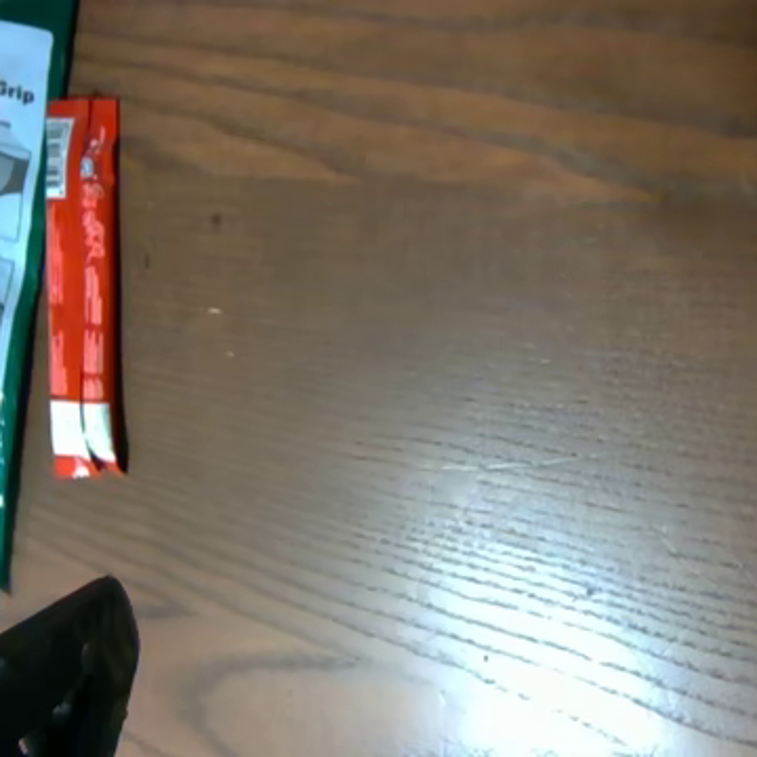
the slim red stick packet at (80,118) maximum length ... 15.5 centimetres
the slim red stick packet at (80,118) camera depth ... 27.2 centimetres
